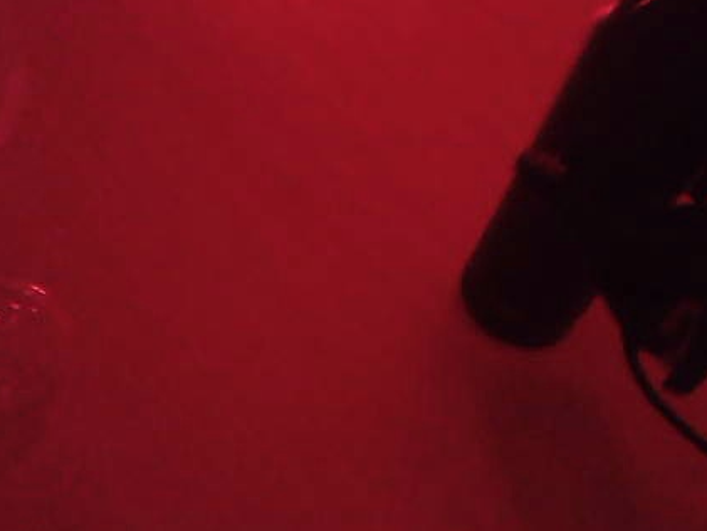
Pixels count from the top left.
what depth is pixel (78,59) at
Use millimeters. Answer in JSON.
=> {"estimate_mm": 466}
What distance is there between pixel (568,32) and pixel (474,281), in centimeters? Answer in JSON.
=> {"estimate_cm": 29.6}
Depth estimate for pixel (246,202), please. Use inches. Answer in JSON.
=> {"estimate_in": 16.6}
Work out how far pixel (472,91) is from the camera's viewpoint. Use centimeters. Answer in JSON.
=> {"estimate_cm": 51.7}
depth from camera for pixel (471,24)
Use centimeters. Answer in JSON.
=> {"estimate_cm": 56.7}
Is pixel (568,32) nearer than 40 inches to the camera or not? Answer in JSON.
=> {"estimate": true}
